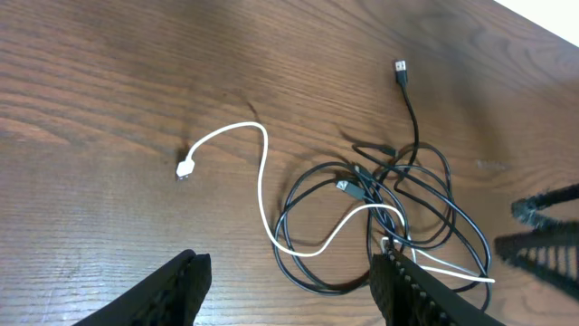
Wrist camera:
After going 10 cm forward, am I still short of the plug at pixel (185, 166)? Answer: yes
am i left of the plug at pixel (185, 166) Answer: no
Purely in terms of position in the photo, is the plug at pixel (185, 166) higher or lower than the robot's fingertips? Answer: higher
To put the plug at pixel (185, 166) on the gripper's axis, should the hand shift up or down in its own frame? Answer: down
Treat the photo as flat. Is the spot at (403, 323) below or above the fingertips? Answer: below
